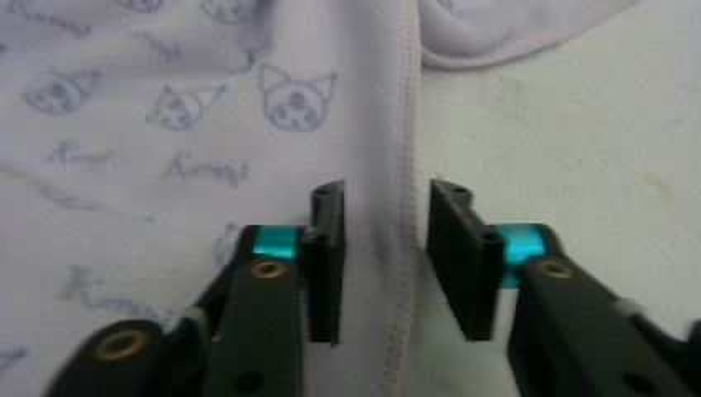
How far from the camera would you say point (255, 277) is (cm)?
It's roughly 6.6 centimetres from the lens.
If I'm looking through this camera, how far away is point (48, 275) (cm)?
Its depth is about 9.2 centimetres.
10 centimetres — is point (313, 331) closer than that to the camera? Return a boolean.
True
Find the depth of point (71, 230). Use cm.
Point (71, 230) sits about 9.7 centimetres away.
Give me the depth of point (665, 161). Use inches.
4.9 inches.
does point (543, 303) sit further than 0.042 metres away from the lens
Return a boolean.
True
